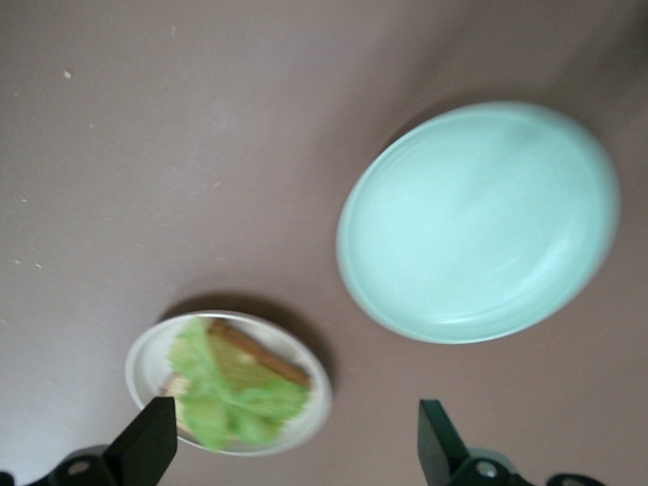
Give me the fingertip distance to the mint-green plate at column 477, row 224. Measure in m. Round it. Reply in plain English. -> Roughly 0.23 m.
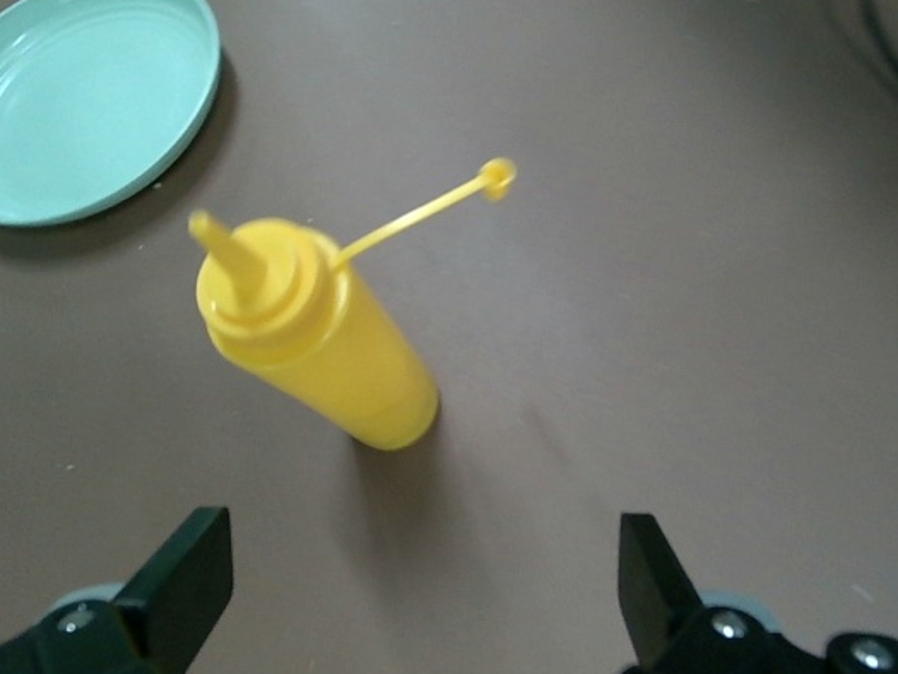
Give me the fingertip distance to the yellow squeeze bottle. Measure in m. Round it. Reply in plain English. -> Roughly 0.07 m.
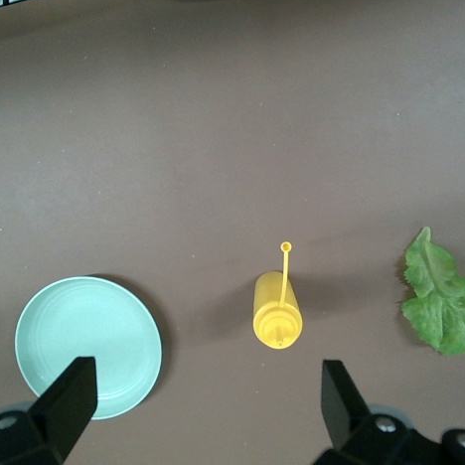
Give me the fingertip distance to the yellow squeeze bottle. Measure in m. Round it. Reply in plain English. -> Roughly 0.21 m.
